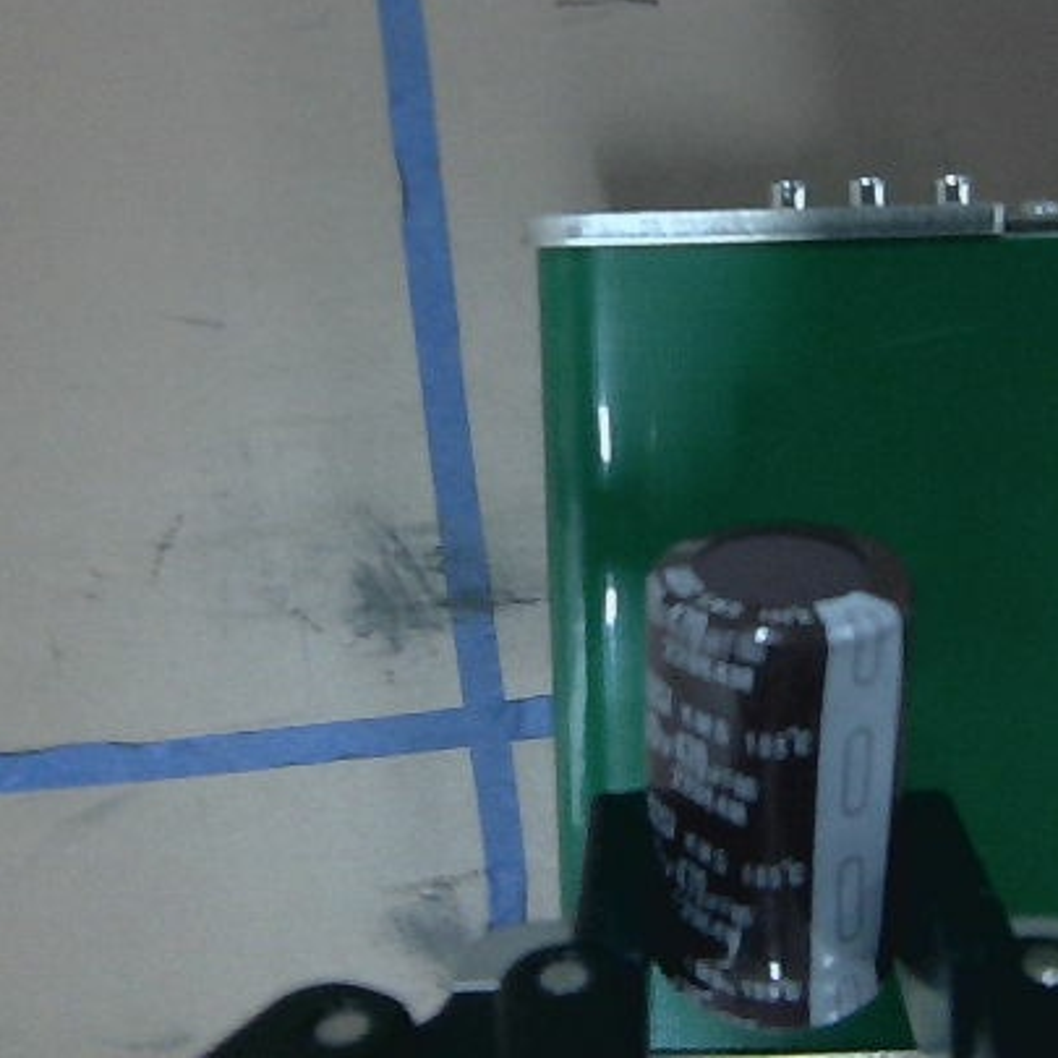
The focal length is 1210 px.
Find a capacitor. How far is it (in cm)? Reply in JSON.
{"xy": [774, 677], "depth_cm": 13.1}
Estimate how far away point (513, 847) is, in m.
0.297
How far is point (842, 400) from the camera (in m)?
0.212
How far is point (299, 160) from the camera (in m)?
0.273
